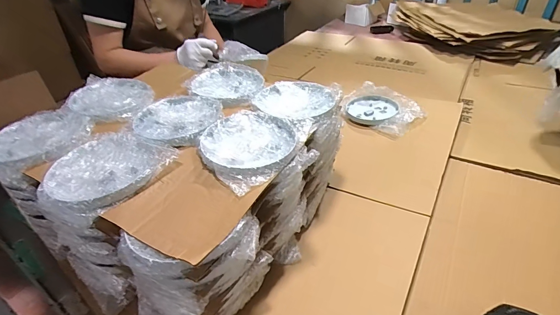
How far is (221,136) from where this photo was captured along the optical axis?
1.566ft

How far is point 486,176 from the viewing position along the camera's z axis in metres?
0.696

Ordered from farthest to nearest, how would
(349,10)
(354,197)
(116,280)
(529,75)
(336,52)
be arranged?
(349,10)
(336,52)
(529,75)
(354,197)
(116,280)

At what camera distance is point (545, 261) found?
0.533 meters

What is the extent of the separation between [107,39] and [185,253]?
726 mm

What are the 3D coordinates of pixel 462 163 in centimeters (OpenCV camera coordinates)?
(41.0, 1.3, 72.4)

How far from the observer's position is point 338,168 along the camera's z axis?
696mm

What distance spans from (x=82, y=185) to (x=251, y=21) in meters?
1.485

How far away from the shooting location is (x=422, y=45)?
1263 mm

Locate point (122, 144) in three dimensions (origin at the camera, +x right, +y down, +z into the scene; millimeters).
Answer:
(-226, -19, 463)

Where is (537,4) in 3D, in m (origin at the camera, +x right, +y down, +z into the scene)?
(1.113, -0.662, 1.394)

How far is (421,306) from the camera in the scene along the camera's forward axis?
472 millimetres

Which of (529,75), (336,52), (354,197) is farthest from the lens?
(336,52)

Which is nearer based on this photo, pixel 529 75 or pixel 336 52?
pixel 529 75

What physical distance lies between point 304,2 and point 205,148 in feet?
5.619

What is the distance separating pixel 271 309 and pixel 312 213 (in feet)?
0.591

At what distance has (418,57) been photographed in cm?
117.9

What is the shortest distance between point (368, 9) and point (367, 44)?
0.340 m

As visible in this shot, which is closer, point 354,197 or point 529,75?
point 354,197

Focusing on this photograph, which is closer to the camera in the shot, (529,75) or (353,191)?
(353,191)

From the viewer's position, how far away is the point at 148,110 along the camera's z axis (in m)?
0.536

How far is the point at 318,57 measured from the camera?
1.228 meters

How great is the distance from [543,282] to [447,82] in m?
0.673
